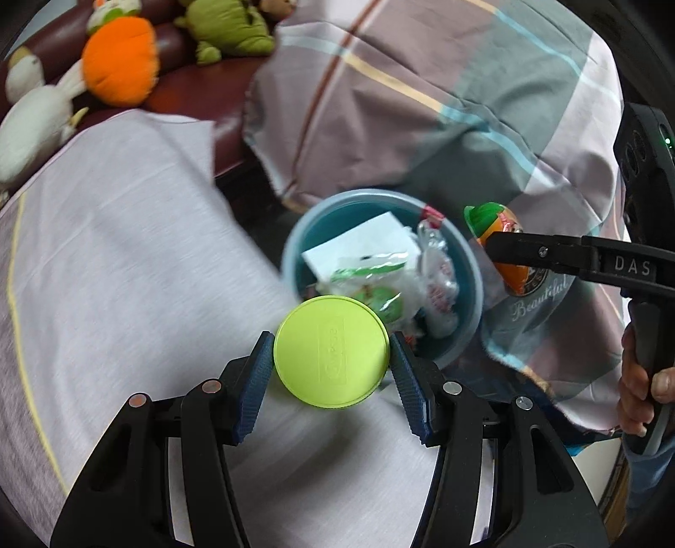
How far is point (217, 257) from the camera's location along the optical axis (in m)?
0.17

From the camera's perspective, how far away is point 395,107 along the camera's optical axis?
24.9 centimetres

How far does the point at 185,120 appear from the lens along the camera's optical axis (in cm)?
35.2

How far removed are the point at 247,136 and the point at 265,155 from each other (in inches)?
2.59

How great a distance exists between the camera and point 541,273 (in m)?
0.24

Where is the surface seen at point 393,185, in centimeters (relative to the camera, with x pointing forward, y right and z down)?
(31.9, 8.2, -11.6)

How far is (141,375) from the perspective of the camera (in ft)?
0.41

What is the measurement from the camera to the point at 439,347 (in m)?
0.27

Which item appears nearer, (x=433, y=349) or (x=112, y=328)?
(x=112, y=328)

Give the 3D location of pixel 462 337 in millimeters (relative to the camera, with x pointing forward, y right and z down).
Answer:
(245, 140, 67)

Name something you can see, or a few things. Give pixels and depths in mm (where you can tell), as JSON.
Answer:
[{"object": "dark red sofa", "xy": [190, 84], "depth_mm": 453}, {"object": "round lime-green lid", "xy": [331, 352], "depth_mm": 110}, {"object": "plaid blanket", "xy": [422, 106], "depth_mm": 239}, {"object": "egg pack", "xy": [490, 219], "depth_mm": 136}, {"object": "blue trash bin", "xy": [291, 253], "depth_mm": 264}, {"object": "table", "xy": [106, 253]}]

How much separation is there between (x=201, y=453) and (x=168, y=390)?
0.11 m

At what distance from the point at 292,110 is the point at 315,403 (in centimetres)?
30.9

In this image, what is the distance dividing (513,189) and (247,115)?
0.43 m

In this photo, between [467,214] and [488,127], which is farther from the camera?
[488,127]

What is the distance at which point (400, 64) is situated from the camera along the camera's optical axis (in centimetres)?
22.6

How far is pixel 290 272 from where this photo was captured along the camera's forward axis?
10.00 inches

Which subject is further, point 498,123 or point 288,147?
point 288,147
